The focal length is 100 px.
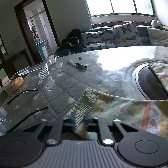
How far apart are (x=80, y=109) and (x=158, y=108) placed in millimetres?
151

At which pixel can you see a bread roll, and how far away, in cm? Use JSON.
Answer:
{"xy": [16, 83], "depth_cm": 34.2}

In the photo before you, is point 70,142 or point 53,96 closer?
point 70,142

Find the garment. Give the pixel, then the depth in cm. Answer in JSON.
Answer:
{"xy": [137, 113], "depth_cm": 14.0}

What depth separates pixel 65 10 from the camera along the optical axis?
153.6 cm

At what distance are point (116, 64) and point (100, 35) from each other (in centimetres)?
153.4

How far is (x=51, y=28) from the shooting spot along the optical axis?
179.0 cm

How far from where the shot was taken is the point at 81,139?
0.131m

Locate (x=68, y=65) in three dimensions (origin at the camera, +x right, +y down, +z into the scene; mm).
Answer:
(-66, -76, 394)

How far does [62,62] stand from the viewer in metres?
0.440

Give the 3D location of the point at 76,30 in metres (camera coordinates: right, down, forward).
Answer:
(-0.143, -1.029, 1.625)

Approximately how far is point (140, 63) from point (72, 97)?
25.7 cm

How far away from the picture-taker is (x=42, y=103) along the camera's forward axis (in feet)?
0.754

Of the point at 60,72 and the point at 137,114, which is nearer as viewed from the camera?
the point at 137,114

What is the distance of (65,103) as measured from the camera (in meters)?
0.212

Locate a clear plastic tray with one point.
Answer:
[30,76]

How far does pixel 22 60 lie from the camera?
2.230 metres

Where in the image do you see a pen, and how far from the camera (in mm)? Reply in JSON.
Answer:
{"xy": [77, 63], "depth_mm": 361}

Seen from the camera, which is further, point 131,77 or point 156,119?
point 131,77

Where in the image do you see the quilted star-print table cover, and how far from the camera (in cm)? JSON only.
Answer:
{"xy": [53, 90], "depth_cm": 26.7}

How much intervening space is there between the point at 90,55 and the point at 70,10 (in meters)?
1.798

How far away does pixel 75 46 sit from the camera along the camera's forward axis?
4.383 feet
